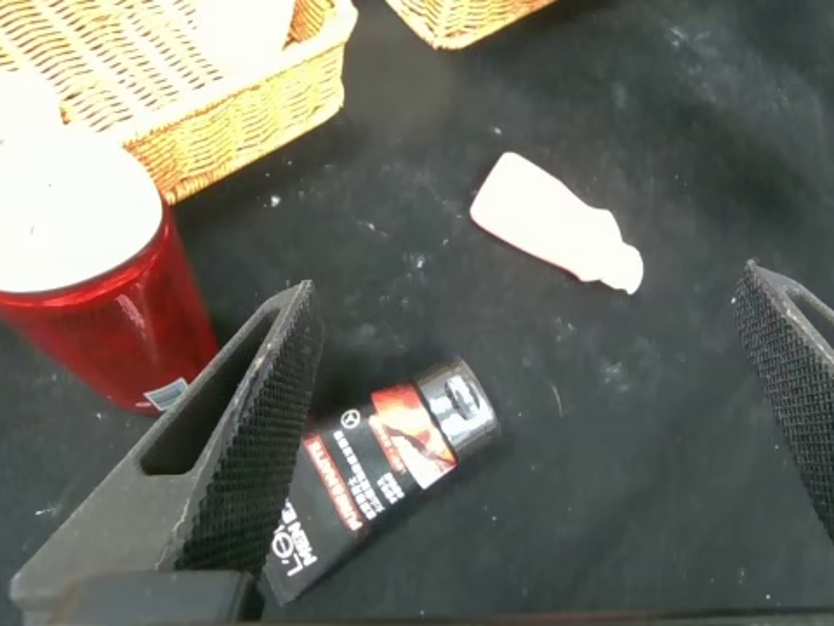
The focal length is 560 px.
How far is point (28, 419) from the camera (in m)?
0.254
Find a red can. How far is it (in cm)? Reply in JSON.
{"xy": [86, 284], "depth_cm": 14.7}
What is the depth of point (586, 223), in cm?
36.0
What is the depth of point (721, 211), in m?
0.429
